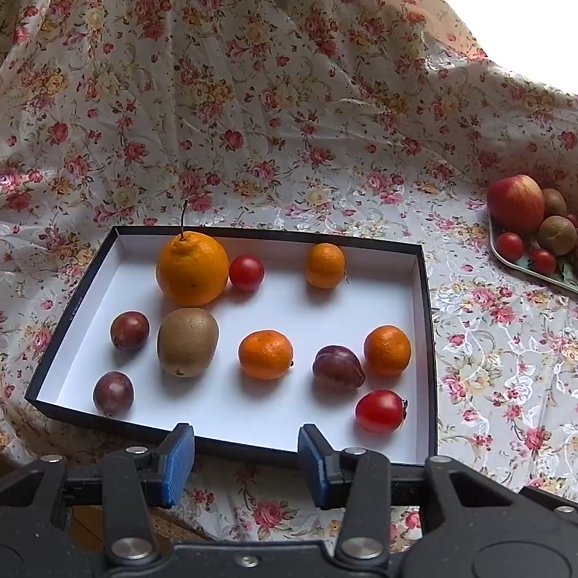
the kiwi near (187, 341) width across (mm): 49
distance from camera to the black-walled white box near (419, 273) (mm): 337
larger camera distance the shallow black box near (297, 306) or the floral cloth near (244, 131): floral cloth
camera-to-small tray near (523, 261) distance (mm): 372
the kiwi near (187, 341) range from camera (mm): 306
